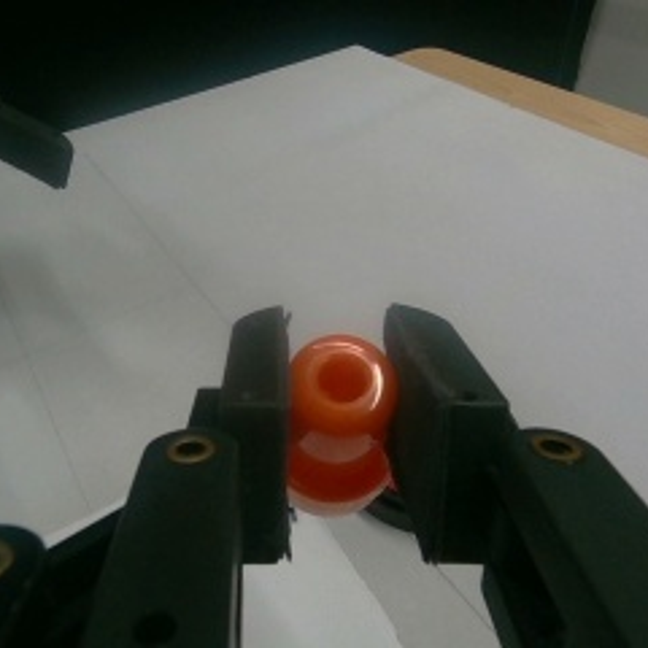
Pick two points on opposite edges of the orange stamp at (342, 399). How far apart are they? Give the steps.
Real size: about 2.9 cm
Edge pixels: (339, 515), (344, 336)
Size in pixels = sqrt((344 - 339)^2 + (515 - 336)^2) = 179 px
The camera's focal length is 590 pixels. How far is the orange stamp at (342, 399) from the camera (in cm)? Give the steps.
Distance from the camera = focal length * real size / size in pixels = 590 * 2.9 / 179 = 9.6 cm
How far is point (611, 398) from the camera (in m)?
0.240
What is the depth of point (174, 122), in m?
0.471
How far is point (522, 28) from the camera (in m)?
1.165
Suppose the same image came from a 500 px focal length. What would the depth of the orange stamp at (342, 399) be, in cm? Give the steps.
Distance from the camera = focal length * real size / size in pixels = 500 * 2.9 / 179 = 8.1 cm
